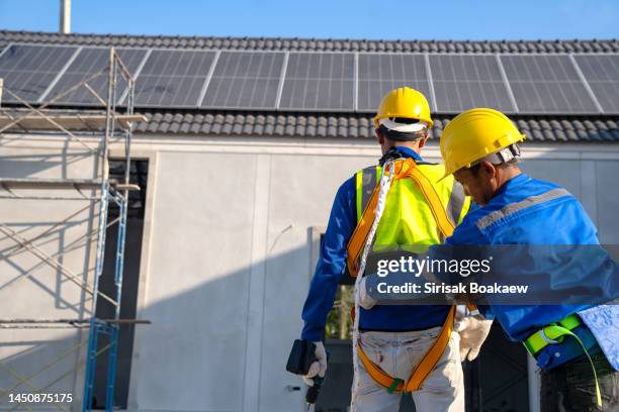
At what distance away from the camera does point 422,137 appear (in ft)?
14.2

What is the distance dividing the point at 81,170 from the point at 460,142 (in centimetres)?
854

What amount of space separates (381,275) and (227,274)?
7141mm

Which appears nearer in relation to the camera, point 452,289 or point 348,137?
point 452,289

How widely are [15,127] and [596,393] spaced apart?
9.77 m

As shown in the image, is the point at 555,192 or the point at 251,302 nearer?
the point at 555,192

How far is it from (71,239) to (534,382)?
19.7ft

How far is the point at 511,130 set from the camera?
10.2 ft

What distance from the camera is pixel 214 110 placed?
11.4 metres

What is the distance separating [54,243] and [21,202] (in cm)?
73

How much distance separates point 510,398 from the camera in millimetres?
13609

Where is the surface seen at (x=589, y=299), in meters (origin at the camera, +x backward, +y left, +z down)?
(-2.75, -0.91, 0.31)

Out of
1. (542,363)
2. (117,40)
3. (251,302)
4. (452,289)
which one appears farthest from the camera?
(117,40)

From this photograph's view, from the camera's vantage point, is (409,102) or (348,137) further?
(348,137)

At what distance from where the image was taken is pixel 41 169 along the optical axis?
10922 mm

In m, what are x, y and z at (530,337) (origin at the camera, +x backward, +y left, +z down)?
(-2.77, -0.73, 0.43)

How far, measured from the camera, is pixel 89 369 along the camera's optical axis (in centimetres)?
1005

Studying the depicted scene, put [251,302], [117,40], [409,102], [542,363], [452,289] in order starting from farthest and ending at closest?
[117,40] > [251,302] > [409,102] > [452,289] > [542,363]

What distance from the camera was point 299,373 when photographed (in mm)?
3758

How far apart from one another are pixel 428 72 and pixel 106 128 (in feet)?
16.3

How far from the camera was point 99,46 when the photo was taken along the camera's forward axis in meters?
13.8

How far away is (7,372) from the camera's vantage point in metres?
10.2

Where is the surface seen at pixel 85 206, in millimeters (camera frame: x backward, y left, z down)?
(-10789, 2865, 6)
